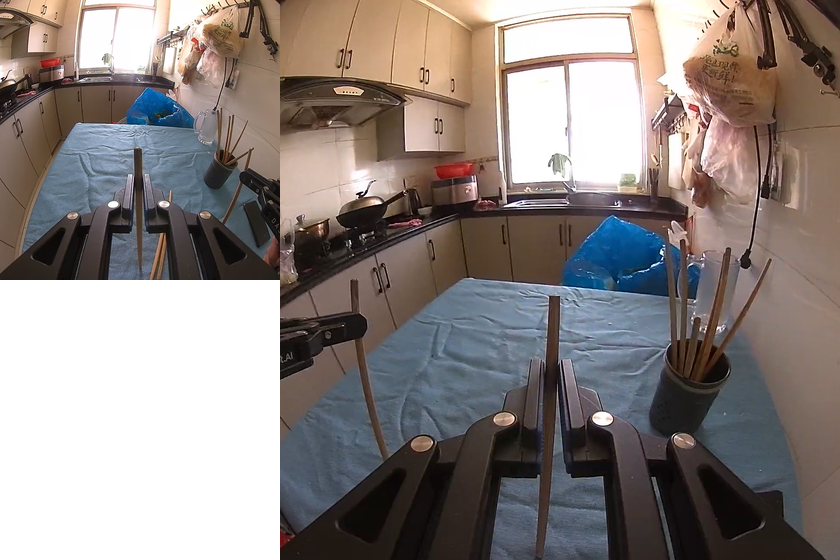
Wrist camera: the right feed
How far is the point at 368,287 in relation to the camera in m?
0.96

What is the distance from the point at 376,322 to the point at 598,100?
210.7 cm

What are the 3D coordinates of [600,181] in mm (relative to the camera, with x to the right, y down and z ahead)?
(329, -778, 1982)

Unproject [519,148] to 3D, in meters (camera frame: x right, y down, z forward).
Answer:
(-0.330, -1.120, 2.028)

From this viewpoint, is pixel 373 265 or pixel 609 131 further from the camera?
pixel 609 131

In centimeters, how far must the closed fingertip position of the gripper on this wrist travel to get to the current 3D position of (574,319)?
39.4

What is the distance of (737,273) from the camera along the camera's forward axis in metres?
0.41

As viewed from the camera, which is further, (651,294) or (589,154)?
(589,154)

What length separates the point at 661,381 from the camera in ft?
0.89

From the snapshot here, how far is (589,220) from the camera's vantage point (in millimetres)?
1494

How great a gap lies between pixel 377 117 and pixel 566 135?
144.7cm

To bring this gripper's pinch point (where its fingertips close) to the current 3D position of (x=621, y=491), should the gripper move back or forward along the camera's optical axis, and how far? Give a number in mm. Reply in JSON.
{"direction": "back", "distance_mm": 82}

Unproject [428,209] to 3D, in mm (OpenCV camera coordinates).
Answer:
(-935, -520, 1682)

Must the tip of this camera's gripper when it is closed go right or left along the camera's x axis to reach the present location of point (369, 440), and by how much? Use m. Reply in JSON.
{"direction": "left", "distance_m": 0.238}

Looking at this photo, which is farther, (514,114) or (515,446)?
(514,114)

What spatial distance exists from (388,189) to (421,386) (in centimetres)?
180.6

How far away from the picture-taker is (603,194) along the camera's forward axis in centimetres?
151.8

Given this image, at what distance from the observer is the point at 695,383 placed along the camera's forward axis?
0.737 feet

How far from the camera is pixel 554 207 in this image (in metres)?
1.53

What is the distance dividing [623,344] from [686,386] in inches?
8.31

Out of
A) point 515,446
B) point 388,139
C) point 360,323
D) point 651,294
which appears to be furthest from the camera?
point 388,139

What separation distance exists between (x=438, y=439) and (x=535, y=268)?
1456 mm

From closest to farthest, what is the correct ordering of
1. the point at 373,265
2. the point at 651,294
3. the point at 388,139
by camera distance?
the point at 651,294 → the point at 373,265 → the point at 388,139

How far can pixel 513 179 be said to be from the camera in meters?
2.15

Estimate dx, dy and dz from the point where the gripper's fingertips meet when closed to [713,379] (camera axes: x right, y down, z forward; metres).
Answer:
(0.185, 0.065, 0.126)

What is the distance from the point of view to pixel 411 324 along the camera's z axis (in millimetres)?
490

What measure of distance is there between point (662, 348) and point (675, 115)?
56.01 inches
